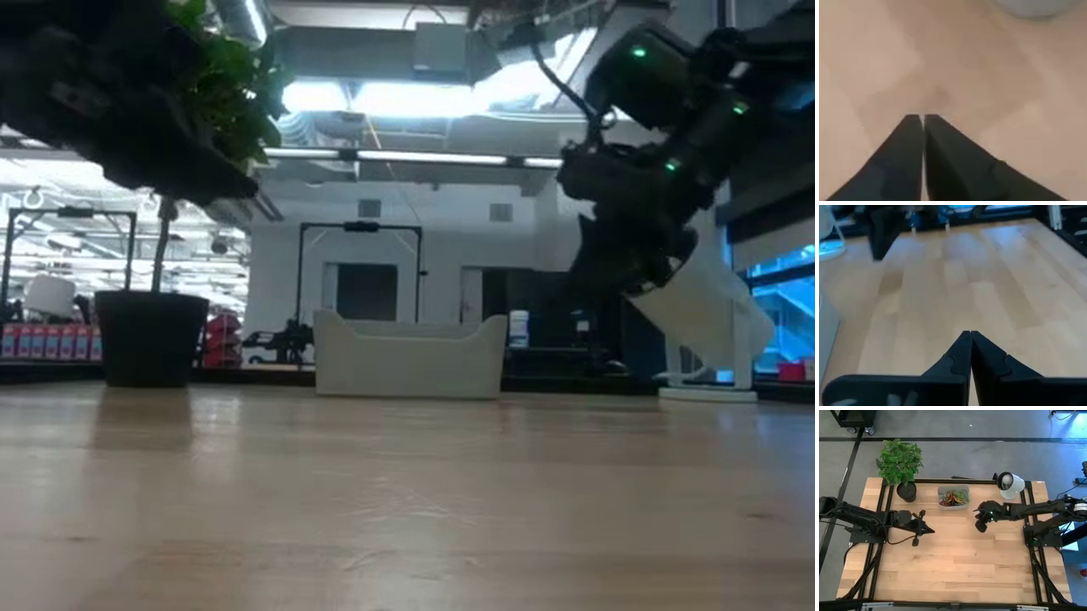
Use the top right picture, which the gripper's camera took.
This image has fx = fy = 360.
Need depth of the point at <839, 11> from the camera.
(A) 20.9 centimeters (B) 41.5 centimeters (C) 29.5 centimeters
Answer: A
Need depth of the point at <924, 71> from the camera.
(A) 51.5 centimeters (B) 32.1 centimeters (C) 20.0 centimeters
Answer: C
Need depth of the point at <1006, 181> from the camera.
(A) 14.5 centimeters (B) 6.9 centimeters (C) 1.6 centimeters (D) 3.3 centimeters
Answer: B
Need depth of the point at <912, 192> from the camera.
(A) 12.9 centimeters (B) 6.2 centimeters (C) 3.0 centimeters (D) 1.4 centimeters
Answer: B
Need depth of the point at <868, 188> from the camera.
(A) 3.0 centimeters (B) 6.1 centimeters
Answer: B
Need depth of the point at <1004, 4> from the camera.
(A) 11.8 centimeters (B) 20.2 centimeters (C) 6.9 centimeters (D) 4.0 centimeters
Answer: B
